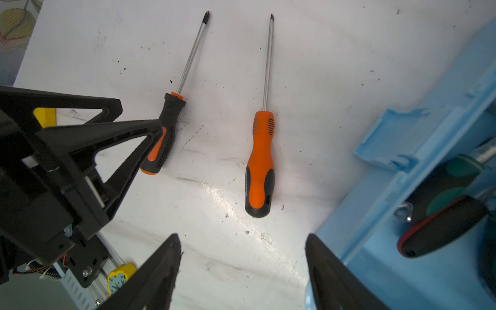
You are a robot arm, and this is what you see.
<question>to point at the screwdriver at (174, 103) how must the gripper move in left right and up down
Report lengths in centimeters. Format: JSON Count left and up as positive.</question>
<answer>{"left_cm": 8, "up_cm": 4}</answer>
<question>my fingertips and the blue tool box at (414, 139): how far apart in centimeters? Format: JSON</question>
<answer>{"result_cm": 12}</answer>
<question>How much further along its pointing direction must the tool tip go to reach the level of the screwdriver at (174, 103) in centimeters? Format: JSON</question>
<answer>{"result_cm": 14}</answer>
